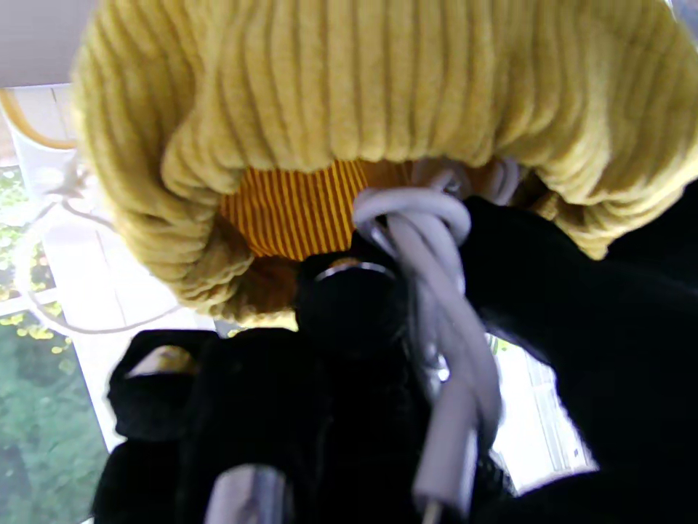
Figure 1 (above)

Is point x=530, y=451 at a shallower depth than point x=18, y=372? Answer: no
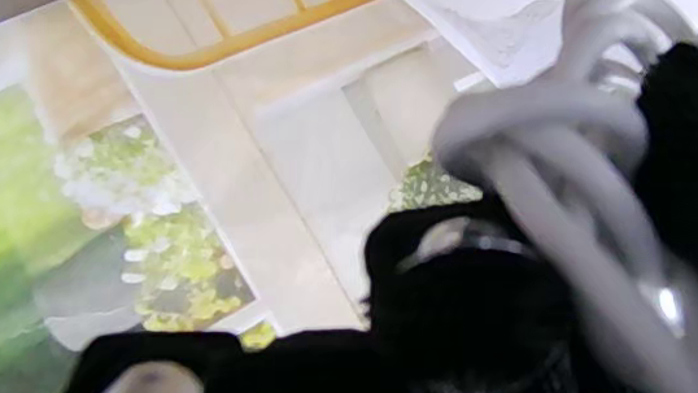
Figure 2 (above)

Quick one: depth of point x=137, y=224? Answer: 41.8cm
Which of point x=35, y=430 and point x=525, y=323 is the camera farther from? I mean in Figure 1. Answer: point x=35, y=430
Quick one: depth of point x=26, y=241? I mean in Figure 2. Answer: 40.6cm
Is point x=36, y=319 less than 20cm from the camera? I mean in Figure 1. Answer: no
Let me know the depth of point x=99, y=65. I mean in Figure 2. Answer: 43.6cm
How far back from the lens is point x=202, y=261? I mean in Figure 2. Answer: 42.1cm
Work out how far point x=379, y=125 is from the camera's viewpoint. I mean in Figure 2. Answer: 46.6cm
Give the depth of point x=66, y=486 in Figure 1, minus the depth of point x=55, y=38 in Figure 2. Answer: -9.5cm
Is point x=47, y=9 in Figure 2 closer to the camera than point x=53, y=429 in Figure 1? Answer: no
